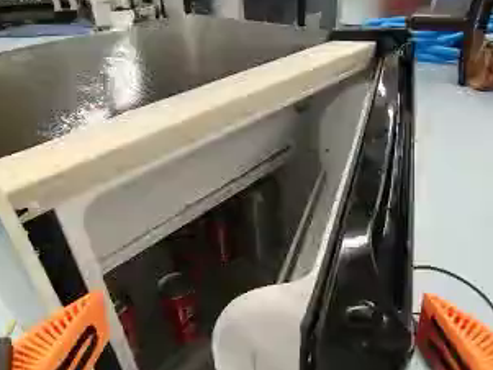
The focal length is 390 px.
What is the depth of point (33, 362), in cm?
12.9
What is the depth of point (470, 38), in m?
2.715
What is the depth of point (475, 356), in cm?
13.4
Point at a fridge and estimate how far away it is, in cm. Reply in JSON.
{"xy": [202, 169], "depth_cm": 44.0}
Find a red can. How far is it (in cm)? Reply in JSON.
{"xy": [176, 292], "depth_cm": 56.6}
